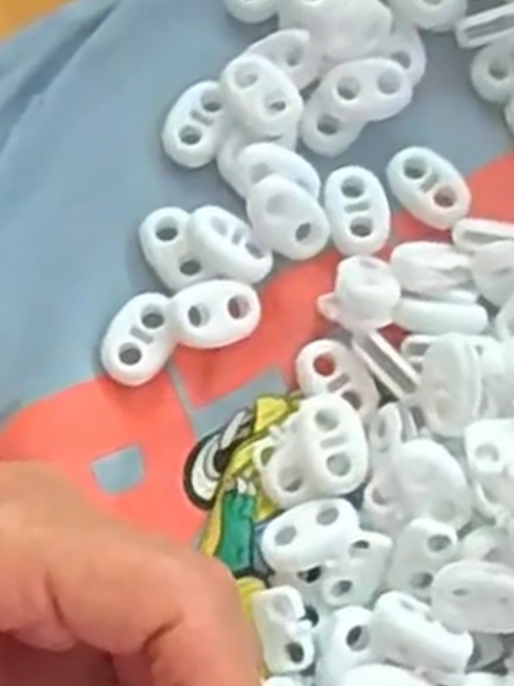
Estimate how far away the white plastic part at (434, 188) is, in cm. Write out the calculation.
Endpoints: (396, 154), (461, 219)
Physical size ≈ 2.2 cm
Apparent size = √((461 − 396)² + (219 − 154)²) = 92 px
Focal length ≈ 1230 px
Depth = focal length × physical size ÷ apparent size = 1230 × 2.2 ÷ 92 = 29.4 cm
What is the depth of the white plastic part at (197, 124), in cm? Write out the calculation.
Endpoints: (213, 80), (180, 166)
Physical size ≈ 2.3 cm
Apparent size = √((213 − 180)² + (166 − 80)²) = 92 px
Depth = focal length × physical size ÷ apparent size = 1230 × 2.3 ÷ 92 = 30.8 cm
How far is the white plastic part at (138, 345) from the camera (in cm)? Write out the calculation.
Endpoints: (138, 295), (138, 386)
Physical size ≈ 2.1 cm
Apparent size = 386 − 295 = 91 px
Depth = focal length × physical size ÷ apparent size = 1230 × 2.1 ÷ 91 = 28.4 cm
